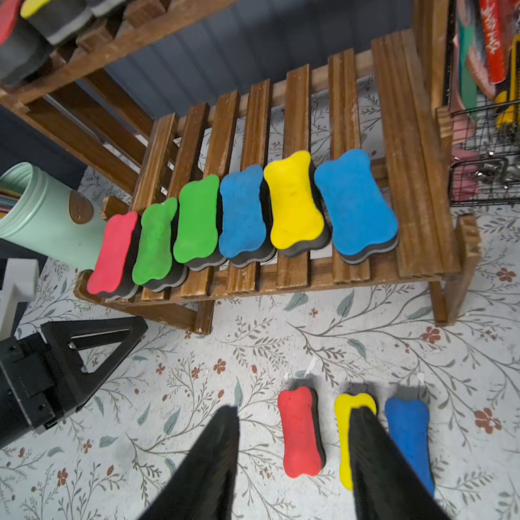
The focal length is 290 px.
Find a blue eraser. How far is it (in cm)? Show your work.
Pixel: (365, 222)
Opposite edges: (330, 217), (382, 195)
Apparent span = √((382 − 330)² + (217 − 195)²) = 56 px
Actual span ≈ 3.4 cm
Depth = focal length × actual span ÷ apparent span = 290 × 3.4 ÷ 56 = 17.6 cm
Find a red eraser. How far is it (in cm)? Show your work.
Pixel: (304, 457)
Opposite edges: (283, 434), (319, 430)
Apparent span = √((319 − 283)² + (434 − 430)²) = 36 px
Actual span ≈ 3.6 cm
Depth = focal length × actual span ÷ apparent span = 290 × 3.6 ÷ 36 = 29.0 cm
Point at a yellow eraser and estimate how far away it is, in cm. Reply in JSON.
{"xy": [296, 213], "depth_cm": 20.0}
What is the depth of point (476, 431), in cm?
25.4
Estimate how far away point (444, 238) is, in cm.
17.2
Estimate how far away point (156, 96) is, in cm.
59.2
